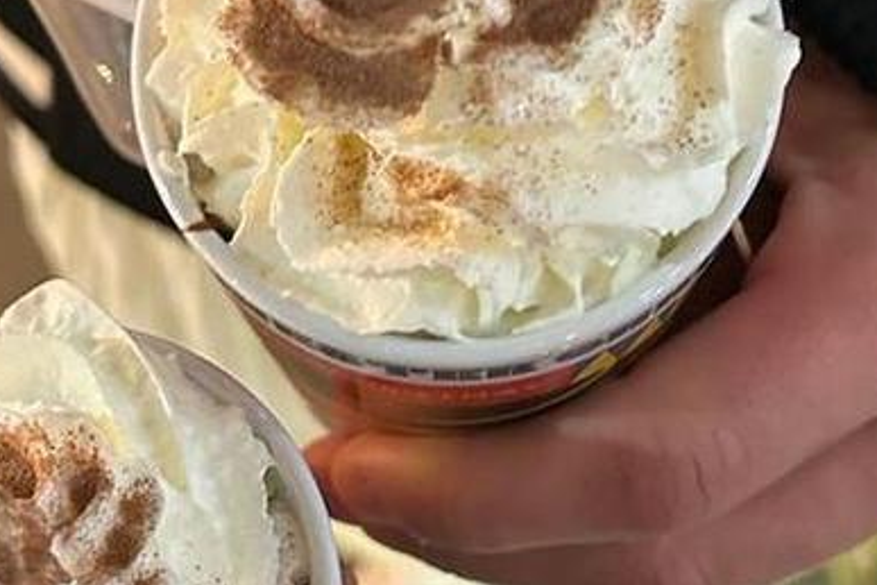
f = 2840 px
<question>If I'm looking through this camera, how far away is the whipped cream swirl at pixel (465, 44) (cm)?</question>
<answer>Depth: 35.9 cm.</answer>
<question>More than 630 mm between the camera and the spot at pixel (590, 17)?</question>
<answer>no</answer>
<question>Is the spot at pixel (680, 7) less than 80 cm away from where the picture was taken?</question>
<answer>yes</answer>
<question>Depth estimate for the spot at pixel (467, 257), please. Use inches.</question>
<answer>13.9 in, roughly.</answer>
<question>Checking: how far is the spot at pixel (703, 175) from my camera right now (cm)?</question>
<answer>Approximately 35.6 cm.</answer>
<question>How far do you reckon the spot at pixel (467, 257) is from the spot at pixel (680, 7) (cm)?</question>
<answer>That's roughly 4.2 cm.</answer>
